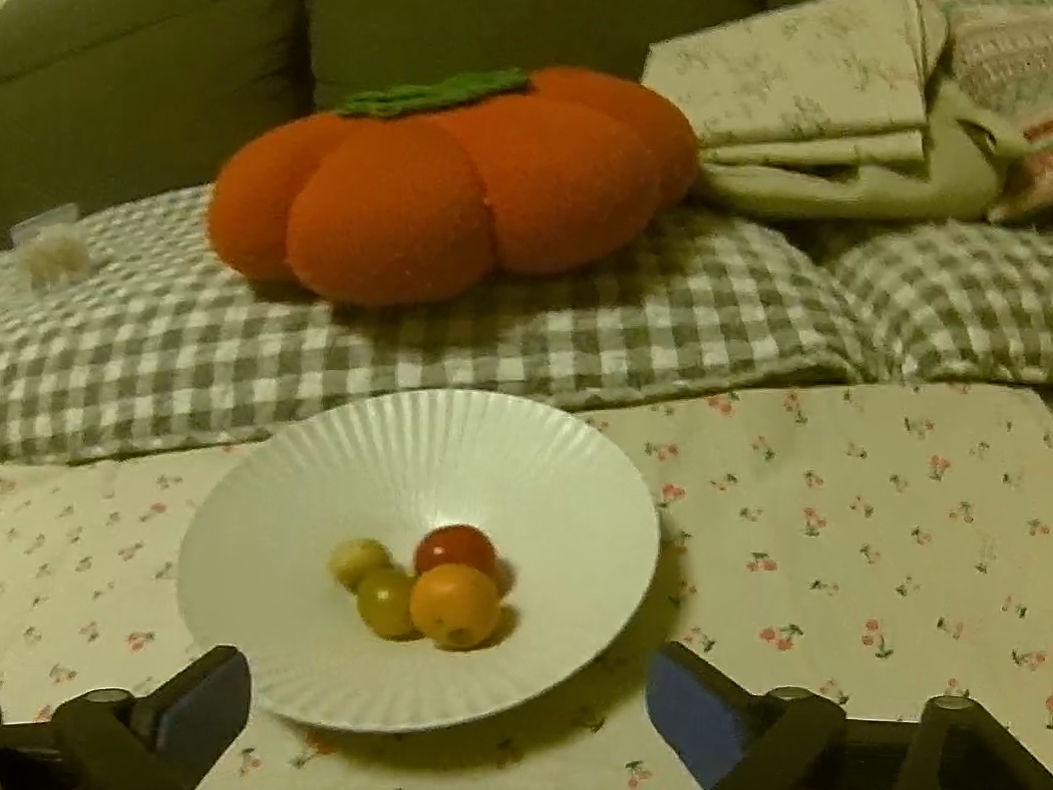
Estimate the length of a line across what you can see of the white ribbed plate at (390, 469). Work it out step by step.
Actual size ≈ 20.4 cm
Opposite edges: (184, 615), (653, 504)
Size in the image = √((653 − 184)² + (615 − 504)²) = 482 px
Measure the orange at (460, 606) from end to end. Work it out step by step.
Actual size ≈ 3.5 cm
Opposite edges: (410, 606), (500, 606)
Size in the image = 500 − 410 = 90 px
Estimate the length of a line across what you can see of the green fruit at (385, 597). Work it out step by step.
Actual size ≈ 3.0 cm
Opposite edges: (384, 567), (388, 638)
Size in the image = √((388 − 384)² + (638 − 567)²) = 71 px
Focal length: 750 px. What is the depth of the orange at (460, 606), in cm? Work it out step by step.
Distance from the camera = focal length × actual size ÷ size in the image = 750 × 3.5 ÷ 90 = 29.2 cm
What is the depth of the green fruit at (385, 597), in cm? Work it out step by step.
Distance from the camera = focal length × actual size ÷ size in the image = 750 × 3.0 ÷ 71 = 31.7 cm
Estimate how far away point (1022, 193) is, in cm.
42.8
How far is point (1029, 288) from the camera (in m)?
0.388
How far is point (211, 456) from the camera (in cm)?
45.8
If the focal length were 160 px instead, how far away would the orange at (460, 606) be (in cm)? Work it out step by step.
Distance from the camera = focal length × actual size ÷ size in the image = 160 × 3.5 ÷ 90 = 6.2 cm
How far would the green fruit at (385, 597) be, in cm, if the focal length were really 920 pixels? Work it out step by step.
Distance from the camera = focal length × actual size ÷ size in the image = 920 × 3.0 ÷ 71 = 38.9 cm
